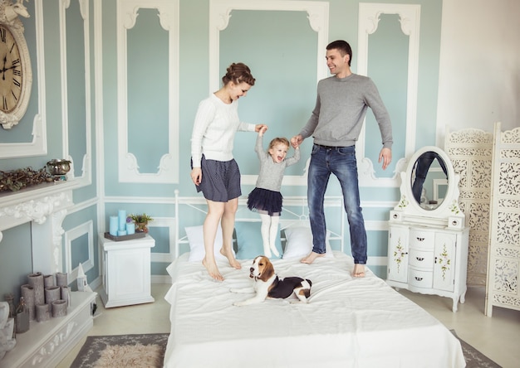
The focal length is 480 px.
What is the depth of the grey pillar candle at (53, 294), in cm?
320.1
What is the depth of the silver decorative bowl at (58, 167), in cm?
343.6
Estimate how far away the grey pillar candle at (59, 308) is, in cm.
318.2
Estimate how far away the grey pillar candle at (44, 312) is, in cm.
308.8
